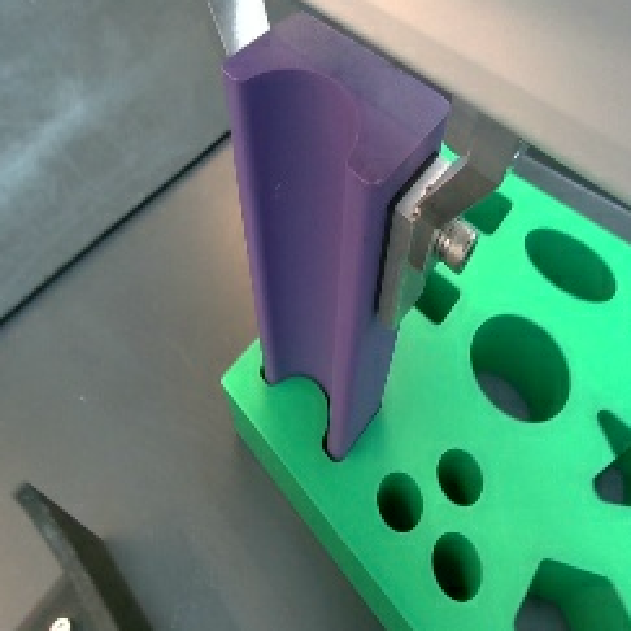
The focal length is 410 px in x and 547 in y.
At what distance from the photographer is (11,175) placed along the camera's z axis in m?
0.31

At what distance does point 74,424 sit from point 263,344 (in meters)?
0.16

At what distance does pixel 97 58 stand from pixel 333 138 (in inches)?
12.79

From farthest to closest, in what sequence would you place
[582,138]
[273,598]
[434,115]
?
[273,598]
[434,115]
[582,138]

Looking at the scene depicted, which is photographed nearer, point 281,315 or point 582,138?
point 582,138

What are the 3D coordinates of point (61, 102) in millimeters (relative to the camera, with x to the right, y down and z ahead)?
(-214, -135, 332)

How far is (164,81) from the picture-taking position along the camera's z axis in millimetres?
375

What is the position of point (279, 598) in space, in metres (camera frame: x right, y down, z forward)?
(-0.019, 0.114, 0.215)

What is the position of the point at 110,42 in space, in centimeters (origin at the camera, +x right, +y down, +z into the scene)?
(-18.3, -18.2, 35.3)

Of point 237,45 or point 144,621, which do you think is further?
point 144,621

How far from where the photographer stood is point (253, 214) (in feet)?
0.48

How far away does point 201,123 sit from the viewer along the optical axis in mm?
390

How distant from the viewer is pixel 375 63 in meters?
0.12

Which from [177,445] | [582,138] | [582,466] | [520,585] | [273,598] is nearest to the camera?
[582,138]

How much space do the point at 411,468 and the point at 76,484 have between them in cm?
20.2

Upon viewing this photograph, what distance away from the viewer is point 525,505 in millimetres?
187

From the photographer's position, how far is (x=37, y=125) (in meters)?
0.32

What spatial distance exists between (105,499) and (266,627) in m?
0.11

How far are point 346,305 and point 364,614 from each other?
147 millimetres

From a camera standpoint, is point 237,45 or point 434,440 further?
point 434,440

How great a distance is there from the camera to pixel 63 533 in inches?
6.81

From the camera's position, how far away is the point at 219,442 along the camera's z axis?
0.843 ft

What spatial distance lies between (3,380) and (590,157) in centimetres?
34.8
